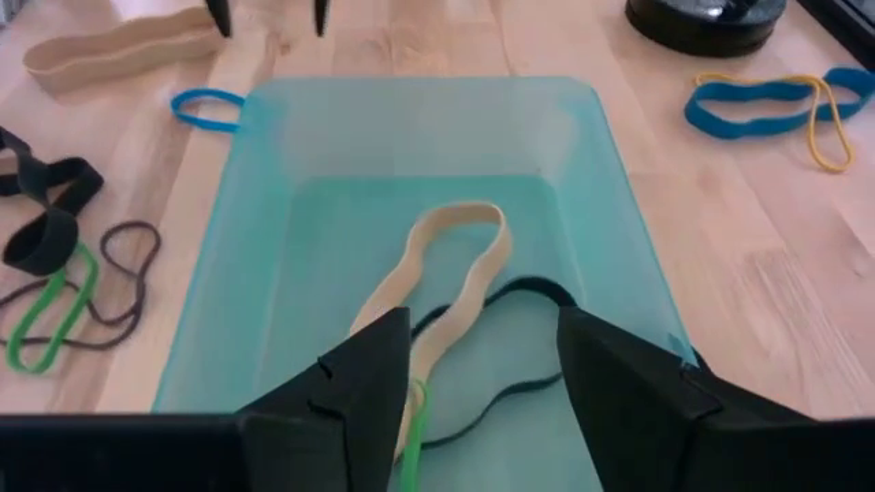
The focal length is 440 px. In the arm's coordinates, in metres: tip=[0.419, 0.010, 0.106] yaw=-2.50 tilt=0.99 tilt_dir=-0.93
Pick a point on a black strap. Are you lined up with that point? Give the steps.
Black strap: pixel (37, 250)
Going straight down, the gripper lands at: (463, 435)
Offset right in the picture ≈ -0.215 m
Offset up in the picture ≈ 0.080 m
Picture right, in the arm's axes = (cos(yaw), sin(yaw)) = (cos(-2.50), sin(-2.50)) = (-0.801, -0.598)
Picture up, in the arm's axes = (-sin(yaw), cos(yaw)) = (0.598, -0.801)
Move = offset right × picture right + offset up × picture up = -0.215 × (-0.801, -0.598) + 0.080 × (0.598, -0.801) = (0.220, 0.064) m
Target = tip + move = (0.419, 0.010) + (0.220, 0.064) = (0.639, 0.074) m
Distance to move = √(0.220² + 0.064²) = 0.229 m
Lined up (within 0.02 m)? 0.229 ≥ 0.02, so no
